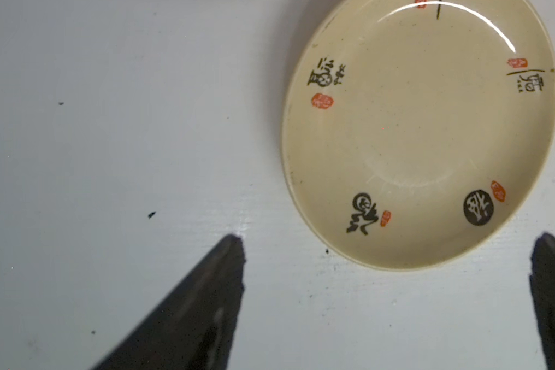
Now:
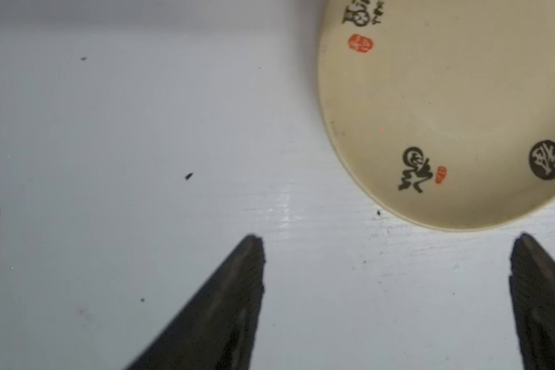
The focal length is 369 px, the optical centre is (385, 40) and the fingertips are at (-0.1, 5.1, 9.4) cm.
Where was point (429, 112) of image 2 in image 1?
[379, 162]
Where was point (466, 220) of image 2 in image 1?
[404, 260]
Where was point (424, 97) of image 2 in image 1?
[375, 148]
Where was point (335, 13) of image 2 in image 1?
[301, 76]
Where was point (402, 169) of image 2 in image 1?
[351, 213]
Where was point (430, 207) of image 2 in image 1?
[373, 248]
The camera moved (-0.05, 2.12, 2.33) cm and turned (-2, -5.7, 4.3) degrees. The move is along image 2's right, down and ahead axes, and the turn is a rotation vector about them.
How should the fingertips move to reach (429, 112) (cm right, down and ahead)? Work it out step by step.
In image 1: (379, 162)
Lens distortion: small, but non-square pixels can throw off triangulation
Depth ~ 17.3 cm
Right of the camera ~ 2.1 cm
Down from the camera ~ 3.1 cm
From the fingertips = (right, down, depth) - fingertips = (2.1, 3.1, 17.3) - (-0.1, 5.1, 9.4) = (2.2, -2.0, 7.9) cm
If I closed now, would that point be between the fingertips? no
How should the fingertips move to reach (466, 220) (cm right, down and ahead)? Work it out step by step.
In image 1: (404, 260)
Lens distortion: small, but non-square pixels can throw off triangulation
Depth ~ 17.1 cm
Right of the camera ~ 3.7 cm
Down from the camera ~ 7.8 cm
From the fingertips = (right, down, depth) - fingertips = (3.7, 7.8, 17.1) - (-0.1, 5.1, 9.4) = (3.8, 2.7, 7.7) cm
If I closed now, would that point be between the fingertips? no
